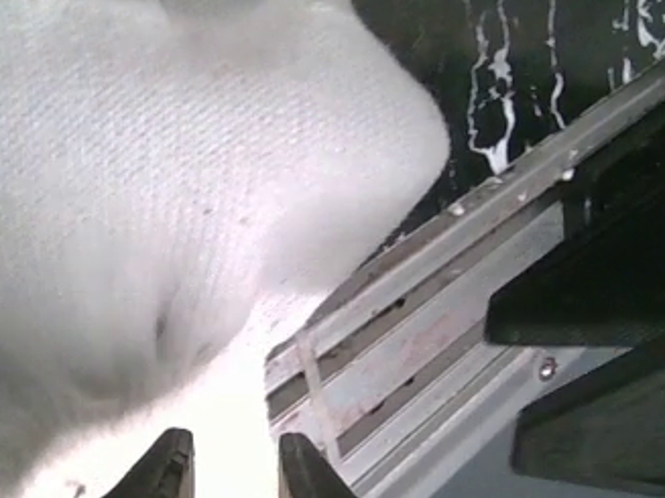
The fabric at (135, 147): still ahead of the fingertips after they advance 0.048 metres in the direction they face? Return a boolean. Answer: False
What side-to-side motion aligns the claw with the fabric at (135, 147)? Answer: Left by 1.6 centimetres
